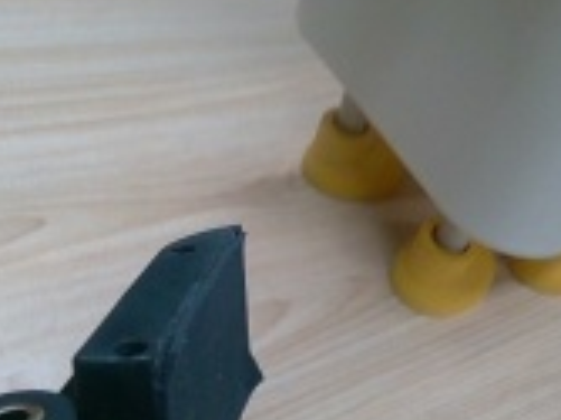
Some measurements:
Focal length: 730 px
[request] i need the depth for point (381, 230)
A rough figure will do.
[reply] Approx. 31 centimetres
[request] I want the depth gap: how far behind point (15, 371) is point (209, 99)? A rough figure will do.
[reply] Approx. 11 centimetres
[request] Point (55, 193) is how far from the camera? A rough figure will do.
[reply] Approx. 28 centimetres
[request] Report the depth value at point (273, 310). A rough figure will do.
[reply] Approx. 27 centimetres
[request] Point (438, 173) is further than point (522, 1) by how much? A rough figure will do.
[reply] Approx. 4 centimetres
